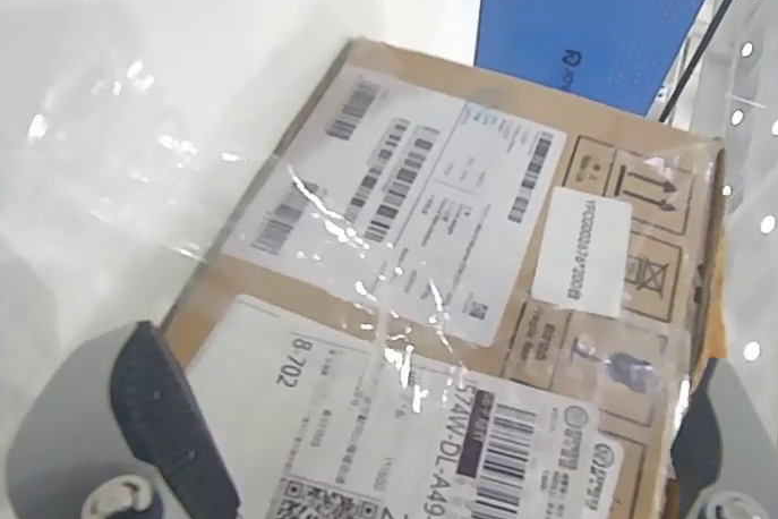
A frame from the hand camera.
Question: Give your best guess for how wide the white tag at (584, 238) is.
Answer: Around 3.0 cm.

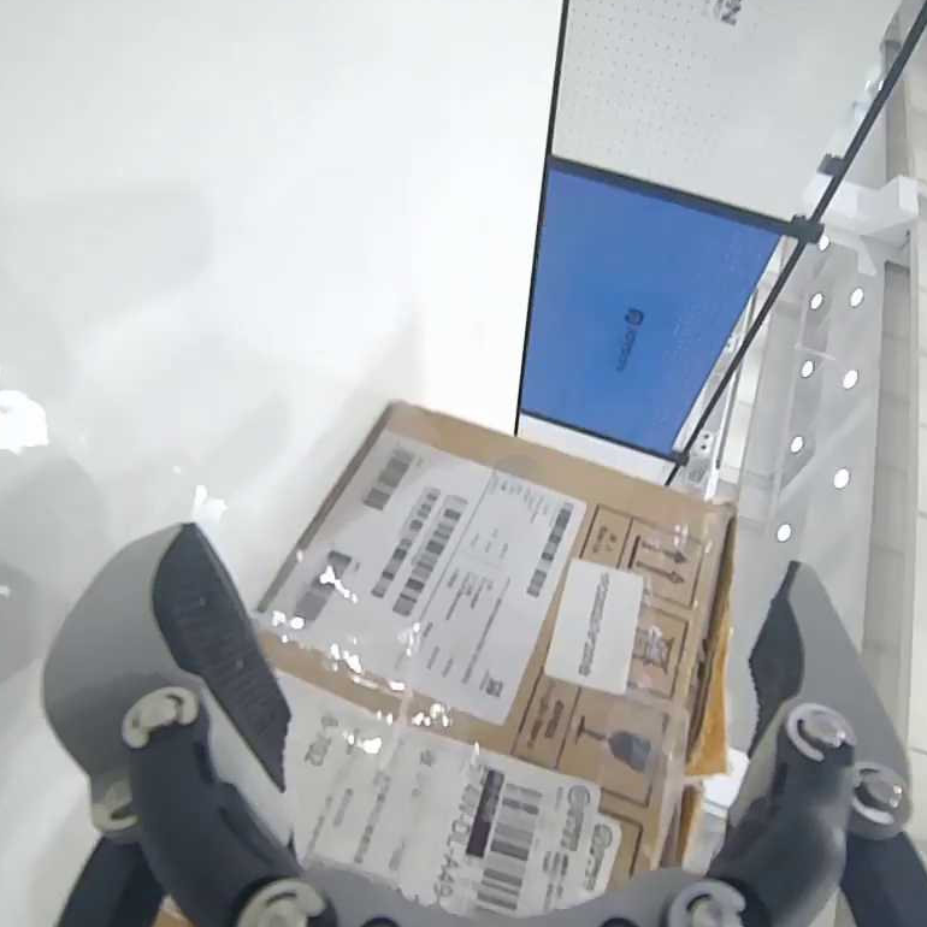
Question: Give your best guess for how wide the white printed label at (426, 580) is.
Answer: Around 9.4 cm.

